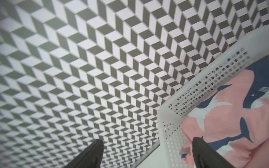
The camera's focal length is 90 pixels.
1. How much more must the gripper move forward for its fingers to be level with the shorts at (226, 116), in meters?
Estimated 0.088 meters.
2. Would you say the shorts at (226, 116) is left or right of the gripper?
From what I can see, right.
